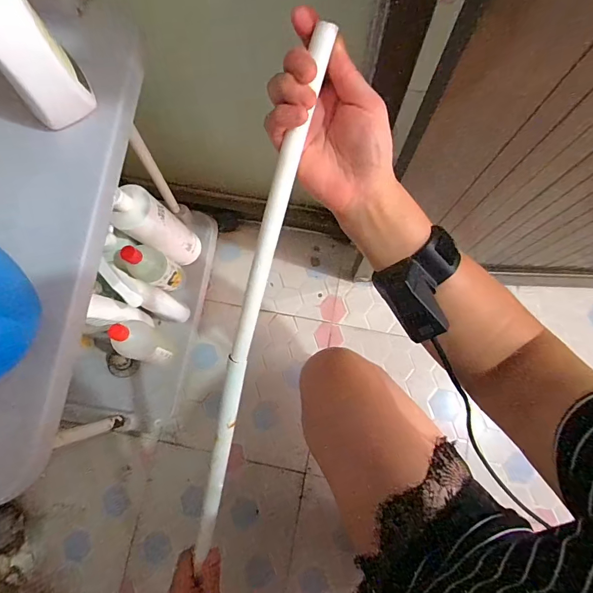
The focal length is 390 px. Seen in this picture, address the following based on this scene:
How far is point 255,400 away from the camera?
0.78m

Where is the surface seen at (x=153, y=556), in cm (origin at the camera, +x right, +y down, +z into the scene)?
(-26.9, 48.8, 73.0)

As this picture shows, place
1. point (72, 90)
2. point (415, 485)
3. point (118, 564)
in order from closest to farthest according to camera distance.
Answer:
point (72, 90)
point (415, 485)
point (118, 564)

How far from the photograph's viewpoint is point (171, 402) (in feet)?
2.44

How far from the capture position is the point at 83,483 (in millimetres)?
749

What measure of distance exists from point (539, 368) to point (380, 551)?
0.32 m

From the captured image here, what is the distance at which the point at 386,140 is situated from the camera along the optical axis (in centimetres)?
28.5

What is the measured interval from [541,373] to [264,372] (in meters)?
0.55

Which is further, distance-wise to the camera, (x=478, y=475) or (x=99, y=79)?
(x=478, y=475)

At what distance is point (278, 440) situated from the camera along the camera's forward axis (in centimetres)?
77.1

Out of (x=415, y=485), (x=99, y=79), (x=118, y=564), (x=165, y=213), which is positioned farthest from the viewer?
(x=118, y=564)

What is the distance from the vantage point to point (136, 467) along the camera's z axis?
75.3cm

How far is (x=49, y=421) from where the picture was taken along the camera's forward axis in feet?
0.96

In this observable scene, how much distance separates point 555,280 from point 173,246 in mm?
742

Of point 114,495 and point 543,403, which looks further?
point 114,495

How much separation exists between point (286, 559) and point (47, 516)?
0.46 metres

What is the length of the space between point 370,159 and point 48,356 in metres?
0.29

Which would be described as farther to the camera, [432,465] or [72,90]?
[432,465]

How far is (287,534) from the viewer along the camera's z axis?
72.8cm

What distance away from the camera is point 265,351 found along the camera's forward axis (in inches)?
31.25

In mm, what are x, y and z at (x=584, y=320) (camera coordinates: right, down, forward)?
(599, 50, 808)

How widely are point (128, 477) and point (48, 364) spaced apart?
22.14 inches

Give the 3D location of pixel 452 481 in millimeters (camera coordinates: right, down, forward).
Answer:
(197, 233, 492)
